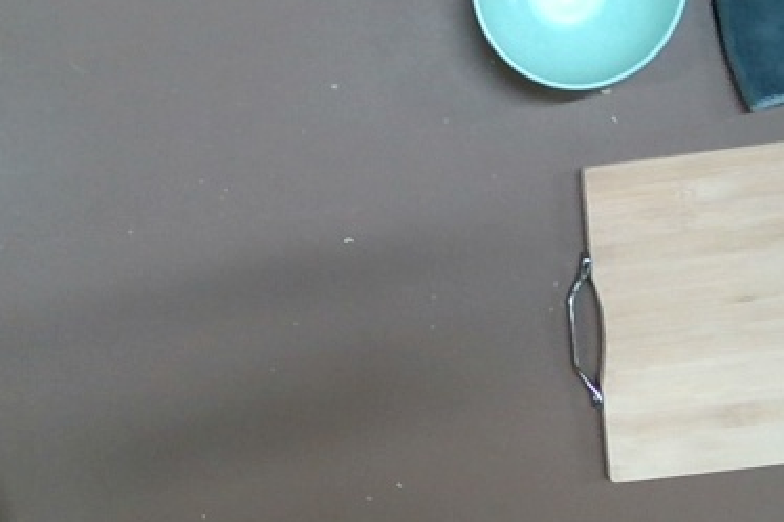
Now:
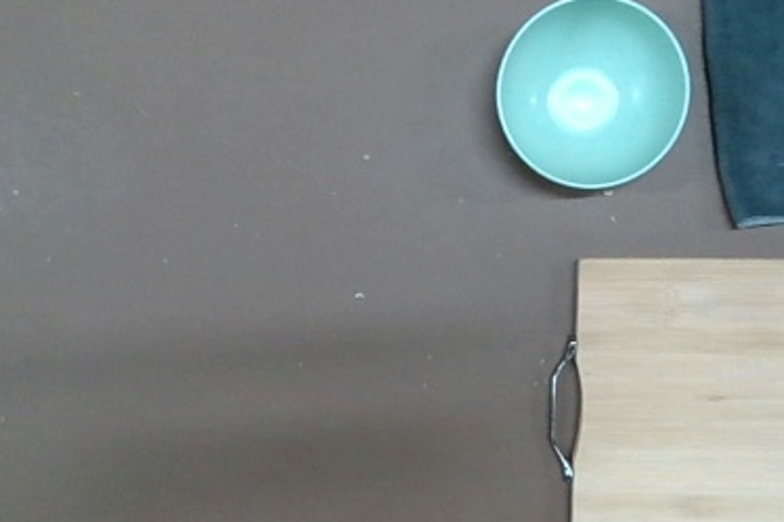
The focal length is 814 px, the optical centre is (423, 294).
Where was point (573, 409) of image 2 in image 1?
[595, 331]
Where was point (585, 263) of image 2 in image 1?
[590, 171]
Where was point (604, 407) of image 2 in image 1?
[628, 324]
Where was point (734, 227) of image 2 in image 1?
[748, 111]
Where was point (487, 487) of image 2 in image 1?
[513, 425]
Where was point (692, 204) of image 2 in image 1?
[699, 91]
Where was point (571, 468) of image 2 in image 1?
[599, 393]
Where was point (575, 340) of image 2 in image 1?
[588, 257]
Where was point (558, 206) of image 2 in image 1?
[553, 112]
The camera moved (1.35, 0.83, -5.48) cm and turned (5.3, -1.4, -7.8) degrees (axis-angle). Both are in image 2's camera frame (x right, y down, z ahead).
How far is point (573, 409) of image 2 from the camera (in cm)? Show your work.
In image 1: (595, 331)
Lens distortion: small
Corrected for the turn = (595, 331) rotated by (-5.3, 1.4, 7.8) degrees = (606, 432)
Parallax in x = 606 - 573 = 33 px
Pixels from centre = 606 - 423 = 183 px
Depth = (focal length * move right - pixels from centre * move ahead) / parallax = (814 * 1.35 - 183 * (-5.48)) / 33 = (1098.9 - (-1002.84)) / 33 = 2101.74 / 33 = 63.7 cm
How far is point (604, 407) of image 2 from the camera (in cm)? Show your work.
In image 1: (628, 324)
Lens distortion: small
Corrected for the turn = (628, 324) rotated by (-5.3, 1.4, 7.8) degrees = (640, 430)
Parallax in x = 640 - 604 = 36 px
Pixels from centre = 640 - 423 = 217 px
Depth = (focal length * move right - pixels from centre * move ahead) / parallax = (814 * 1.35 - 217 * (-5.48)) / 36 = (1098.9 - (-1189.16)) / 36 = 2288.06 / 36 = 63.6 cm
